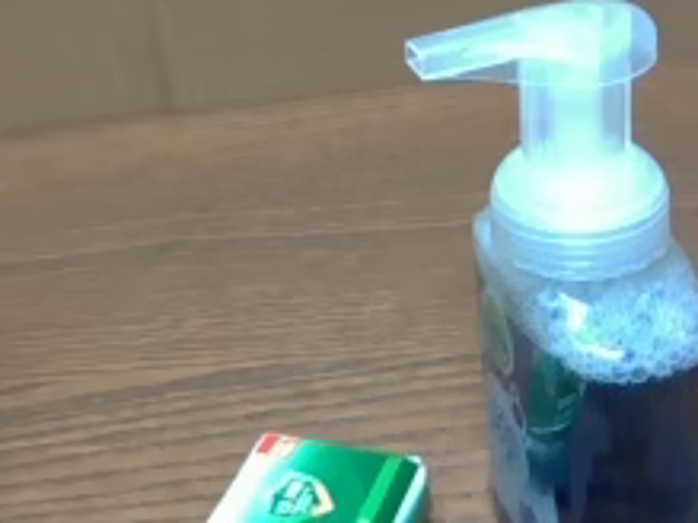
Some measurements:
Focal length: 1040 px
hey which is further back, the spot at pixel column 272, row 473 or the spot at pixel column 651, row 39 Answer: the spot at pixel column 272, row 473
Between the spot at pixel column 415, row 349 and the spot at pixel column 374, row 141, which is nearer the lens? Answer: the spot at pixel column 415, row 349
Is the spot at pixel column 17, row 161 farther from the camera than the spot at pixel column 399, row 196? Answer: yes
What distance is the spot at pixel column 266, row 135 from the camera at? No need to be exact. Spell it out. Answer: fifty-nine centimetres
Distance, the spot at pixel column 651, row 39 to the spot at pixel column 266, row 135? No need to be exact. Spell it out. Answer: thirty-seven centimetres
